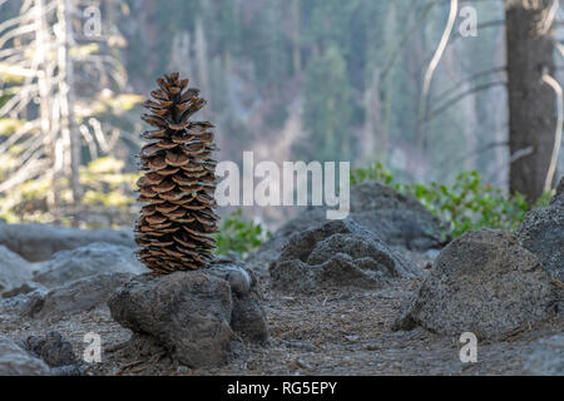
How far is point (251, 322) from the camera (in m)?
2.59
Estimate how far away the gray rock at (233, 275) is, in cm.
265.8
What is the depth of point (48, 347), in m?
2.46
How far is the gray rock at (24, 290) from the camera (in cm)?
464.8
